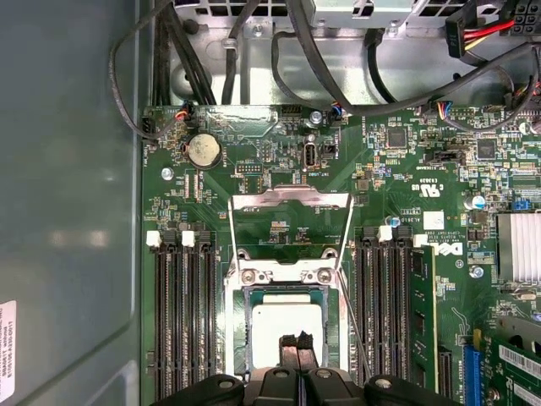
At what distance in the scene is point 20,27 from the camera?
0.113 metres

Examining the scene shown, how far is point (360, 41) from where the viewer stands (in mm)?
230

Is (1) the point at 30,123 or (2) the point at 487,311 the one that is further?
(2) the point at 487,311

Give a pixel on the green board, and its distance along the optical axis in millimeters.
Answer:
(407, 194), 212 millimeters

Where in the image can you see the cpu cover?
(291,199)

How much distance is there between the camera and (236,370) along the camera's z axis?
20.5 cm

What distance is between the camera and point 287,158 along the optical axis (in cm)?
21.3

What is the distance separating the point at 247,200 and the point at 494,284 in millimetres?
168

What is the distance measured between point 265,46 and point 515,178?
18.6cm

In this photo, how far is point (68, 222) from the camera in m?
0.138

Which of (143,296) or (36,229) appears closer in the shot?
(36,229)

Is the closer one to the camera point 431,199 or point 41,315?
point 41,315

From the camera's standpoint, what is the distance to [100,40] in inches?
6.50

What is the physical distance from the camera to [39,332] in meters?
0.119

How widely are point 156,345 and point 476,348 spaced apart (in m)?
0.194

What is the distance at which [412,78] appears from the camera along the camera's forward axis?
0.755ft

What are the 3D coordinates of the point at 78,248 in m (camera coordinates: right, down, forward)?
(-0.083, 0.018, 0.145)

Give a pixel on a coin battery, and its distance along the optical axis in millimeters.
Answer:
(204, 152), 207 millimeters

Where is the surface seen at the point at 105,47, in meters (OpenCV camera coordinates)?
(-0.084, -0.082, 0.171)

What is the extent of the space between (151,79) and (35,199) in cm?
13.6
